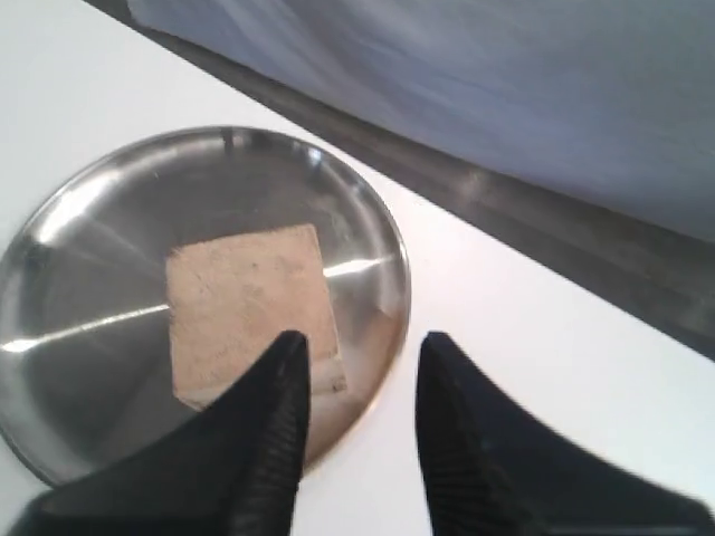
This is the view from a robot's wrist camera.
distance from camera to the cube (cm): 26.3
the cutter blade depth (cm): cutter blade not visible
